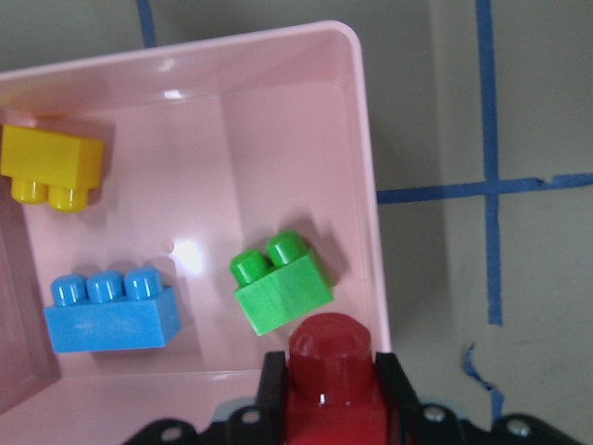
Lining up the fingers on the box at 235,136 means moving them 2.1 inches to the left and 3.9 inches up.
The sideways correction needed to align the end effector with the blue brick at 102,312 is 5.7 inches to the left.
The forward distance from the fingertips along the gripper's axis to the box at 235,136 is 5.5 inches.
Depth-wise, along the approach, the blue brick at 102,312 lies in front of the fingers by 5.1 inches.
